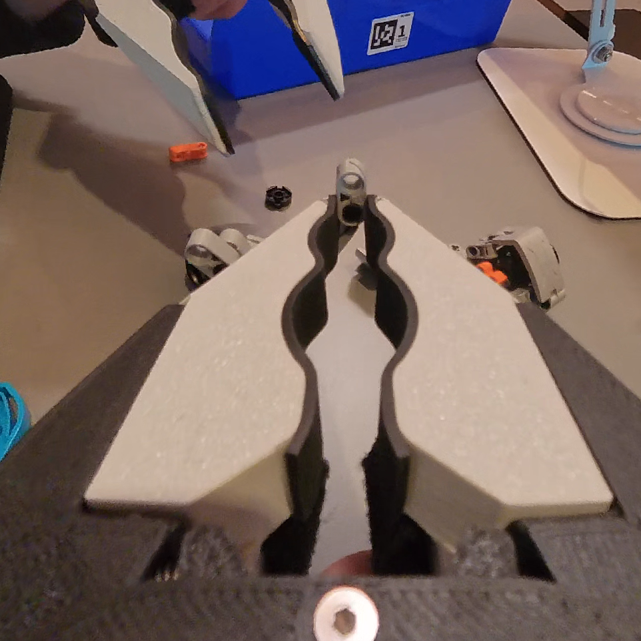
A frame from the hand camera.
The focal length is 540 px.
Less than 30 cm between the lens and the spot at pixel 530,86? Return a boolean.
false
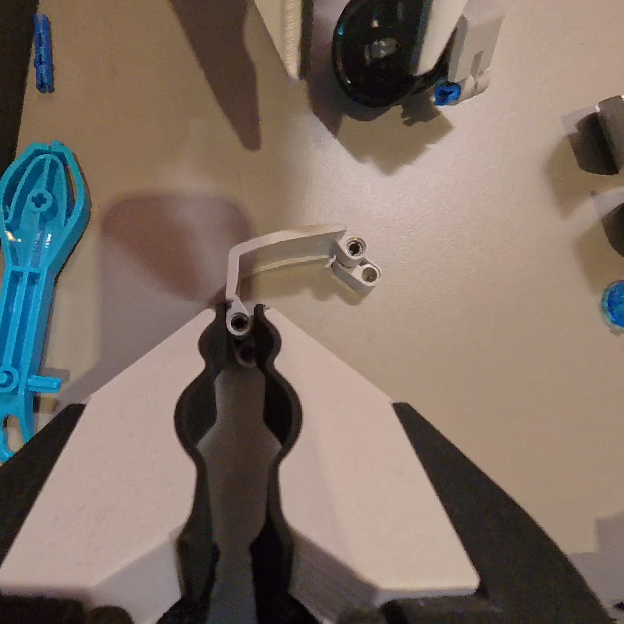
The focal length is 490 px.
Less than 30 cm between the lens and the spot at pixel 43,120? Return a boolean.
true
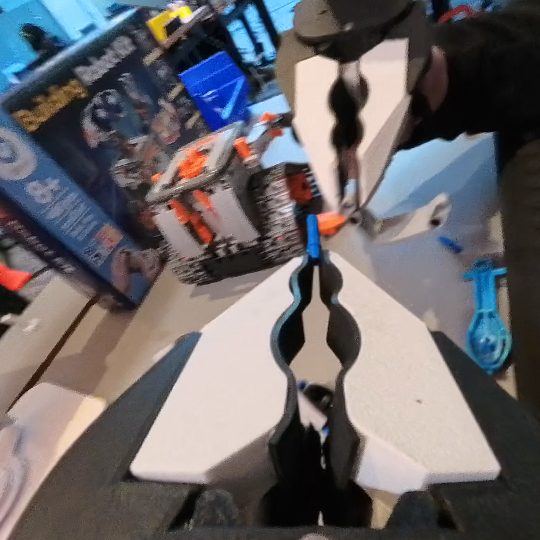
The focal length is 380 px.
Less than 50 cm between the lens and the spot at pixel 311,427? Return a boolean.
true
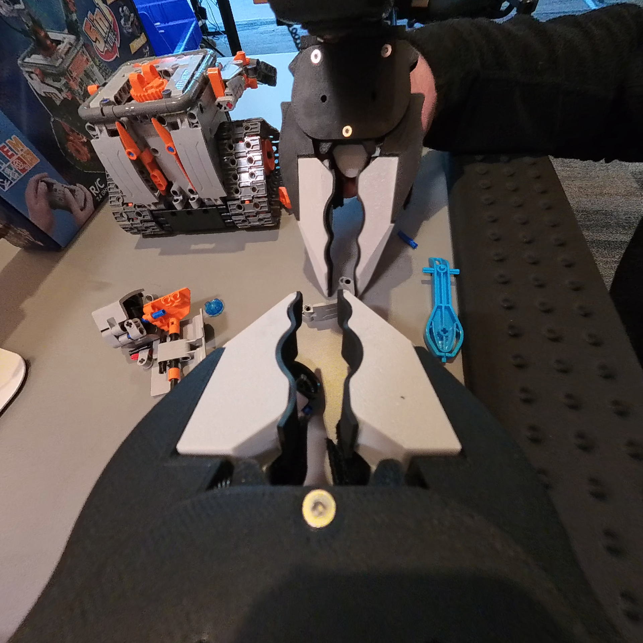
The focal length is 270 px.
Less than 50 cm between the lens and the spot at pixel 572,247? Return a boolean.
true
